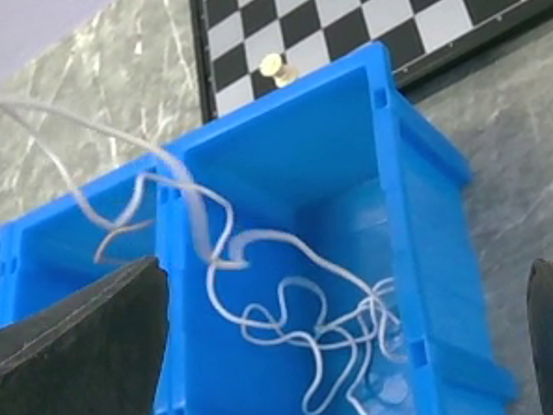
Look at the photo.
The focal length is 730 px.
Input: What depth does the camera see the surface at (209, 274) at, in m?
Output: About 0.434 m.
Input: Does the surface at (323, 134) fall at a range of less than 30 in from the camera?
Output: yes
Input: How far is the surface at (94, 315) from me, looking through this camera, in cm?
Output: It's about 11.5 cm away.
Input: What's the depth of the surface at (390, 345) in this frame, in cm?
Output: 44.5 cm from the camera.
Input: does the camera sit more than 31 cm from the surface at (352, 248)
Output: yes
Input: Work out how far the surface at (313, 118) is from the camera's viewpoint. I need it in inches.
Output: Roughly 16.9 in from the viewpoint.
